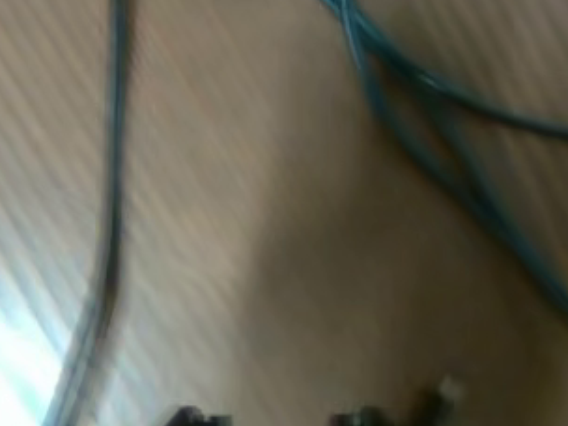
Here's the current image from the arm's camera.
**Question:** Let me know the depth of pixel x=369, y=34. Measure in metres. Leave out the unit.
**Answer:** 0.232

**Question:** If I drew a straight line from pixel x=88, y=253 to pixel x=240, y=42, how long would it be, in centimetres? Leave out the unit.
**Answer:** 9.3

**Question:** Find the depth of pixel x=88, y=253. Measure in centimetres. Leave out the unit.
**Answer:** 20.6

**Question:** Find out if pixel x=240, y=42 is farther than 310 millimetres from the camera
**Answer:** No

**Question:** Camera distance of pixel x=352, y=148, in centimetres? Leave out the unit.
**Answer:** 22.8

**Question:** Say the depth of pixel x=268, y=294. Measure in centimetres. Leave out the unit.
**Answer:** 21.7

